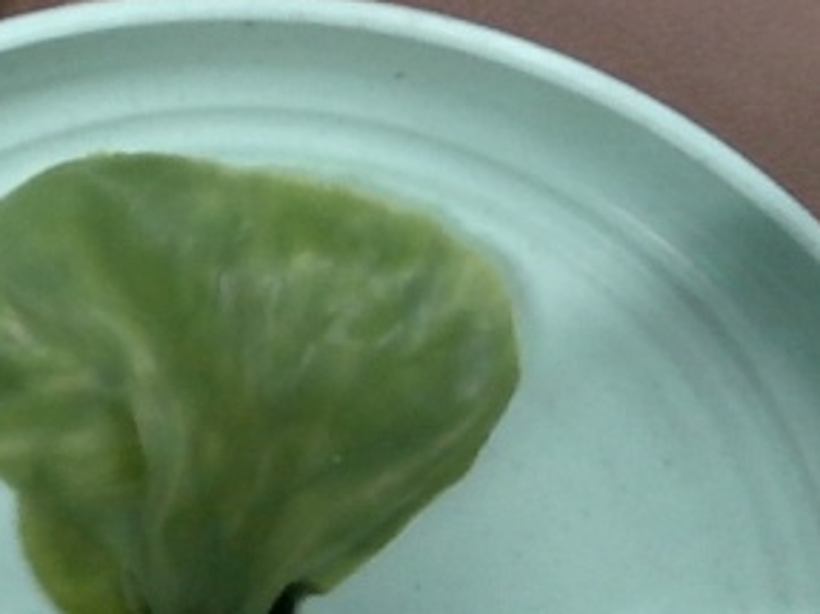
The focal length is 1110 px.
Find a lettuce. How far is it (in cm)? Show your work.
Location: (230, 369)
Endpoints: (33, 180), (380, 547)
Size in the image = sqrt((380 - 33)^2 + (547 - 180)^2) = 505 px
Actual size: about 6.4 cm
Distance from the camera = focal length * actual size / size in the image = 1110 * 6.4 / 505 = 14.1 cm
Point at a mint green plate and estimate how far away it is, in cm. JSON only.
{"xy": [718, 561], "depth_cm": 15.1}
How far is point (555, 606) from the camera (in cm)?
15.3
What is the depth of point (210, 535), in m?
0.132
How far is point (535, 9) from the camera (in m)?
0.147
